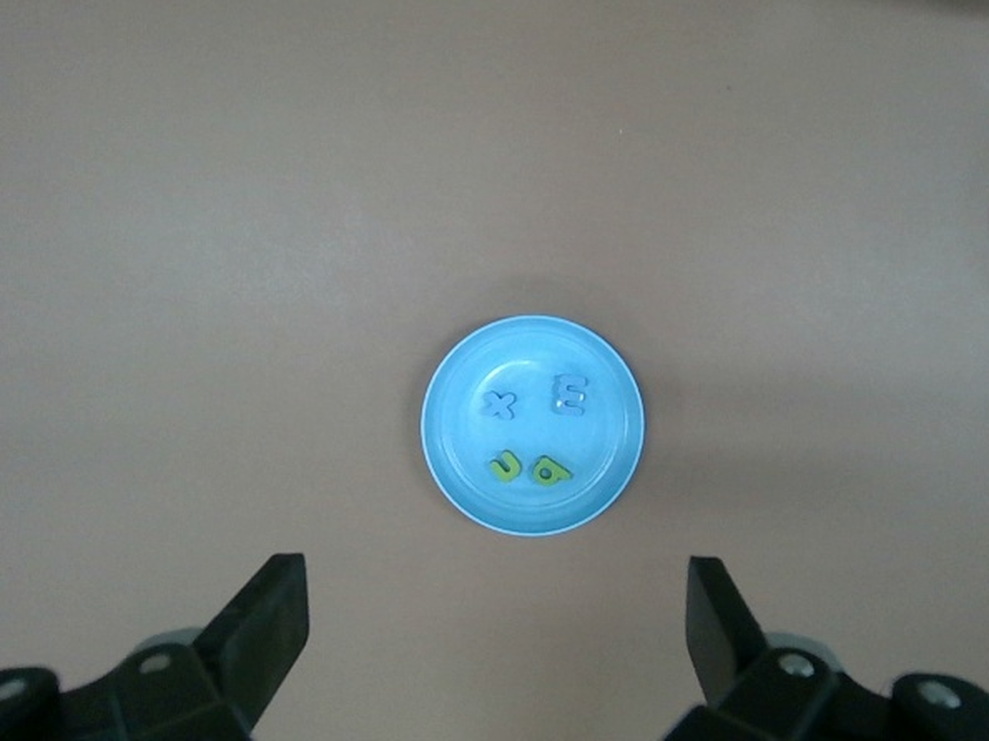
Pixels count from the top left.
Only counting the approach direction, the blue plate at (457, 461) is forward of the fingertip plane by 42 cm.
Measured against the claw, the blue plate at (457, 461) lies left.
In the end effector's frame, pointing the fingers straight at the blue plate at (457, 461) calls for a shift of 6 cm to the left and 8 cm down.
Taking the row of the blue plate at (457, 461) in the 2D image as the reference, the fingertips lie below it.
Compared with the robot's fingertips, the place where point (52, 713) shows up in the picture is lower.
